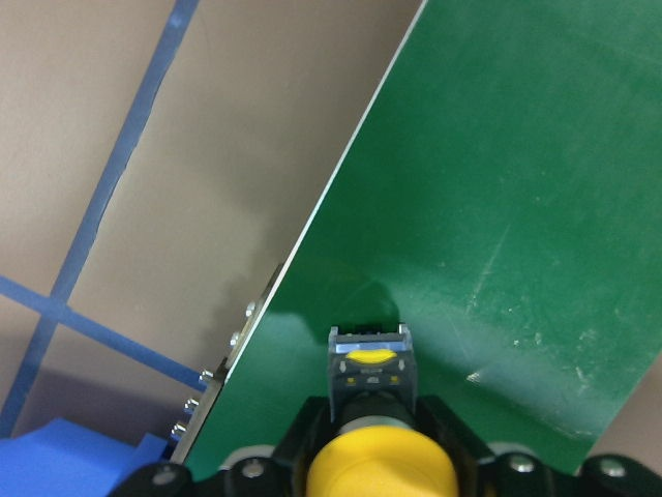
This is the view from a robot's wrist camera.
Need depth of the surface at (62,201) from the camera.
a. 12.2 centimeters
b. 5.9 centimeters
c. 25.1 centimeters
c

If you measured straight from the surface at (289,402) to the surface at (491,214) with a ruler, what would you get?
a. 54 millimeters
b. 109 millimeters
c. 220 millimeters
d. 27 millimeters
b

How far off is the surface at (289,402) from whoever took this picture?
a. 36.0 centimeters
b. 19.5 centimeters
b

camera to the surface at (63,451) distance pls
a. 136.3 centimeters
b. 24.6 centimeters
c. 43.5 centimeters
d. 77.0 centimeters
b

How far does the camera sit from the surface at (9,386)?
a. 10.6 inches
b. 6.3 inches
a

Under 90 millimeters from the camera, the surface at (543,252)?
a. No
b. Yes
a

